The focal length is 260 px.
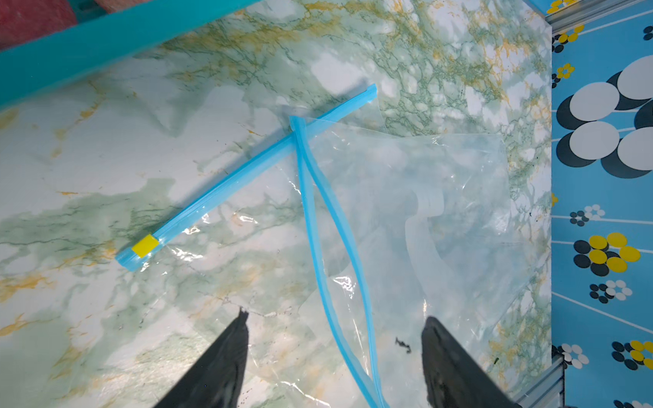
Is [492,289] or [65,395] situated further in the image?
[492,289]

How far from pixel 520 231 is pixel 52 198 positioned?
0.638m

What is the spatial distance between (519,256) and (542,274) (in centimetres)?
12.0

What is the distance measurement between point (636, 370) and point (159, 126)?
2.868ft

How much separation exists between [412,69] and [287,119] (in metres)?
0.195

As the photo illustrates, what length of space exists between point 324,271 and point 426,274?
162 millimetres

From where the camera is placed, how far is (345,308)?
11.22 inches

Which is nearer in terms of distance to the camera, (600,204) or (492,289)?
(492,289)

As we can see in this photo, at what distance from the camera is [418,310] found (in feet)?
1.138

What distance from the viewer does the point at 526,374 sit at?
51.6 cm

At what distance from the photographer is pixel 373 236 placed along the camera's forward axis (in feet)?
0.987

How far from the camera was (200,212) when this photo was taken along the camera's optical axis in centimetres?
20.7

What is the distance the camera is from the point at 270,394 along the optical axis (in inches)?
9.73

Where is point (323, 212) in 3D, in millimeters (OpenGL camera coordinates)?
(-2, -6, -266)

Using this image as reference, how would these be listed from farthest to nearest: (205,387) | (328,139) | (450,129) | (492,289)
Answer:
(492,289) → (450,129) → (328,139) → (205,387)

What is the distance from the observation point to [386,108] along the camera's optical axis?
304mm

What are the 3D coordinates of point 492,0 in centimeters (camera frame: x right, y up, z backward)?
(29.1, 33.5, -42.3)

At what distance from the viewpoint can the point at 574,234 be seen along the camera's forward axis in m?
0.577

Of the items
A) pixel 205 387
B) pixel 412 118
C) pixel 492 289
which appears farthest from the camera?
pixel 492 289

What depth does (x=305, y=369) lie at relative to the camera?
265 millimetres

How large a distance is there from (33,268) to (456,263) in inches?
17.21

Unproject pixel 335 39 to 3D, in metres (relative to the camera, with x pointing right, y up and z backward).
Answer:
(0.010, 0.166, -0.265)

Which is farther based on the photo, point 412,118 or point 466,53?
point 466,53
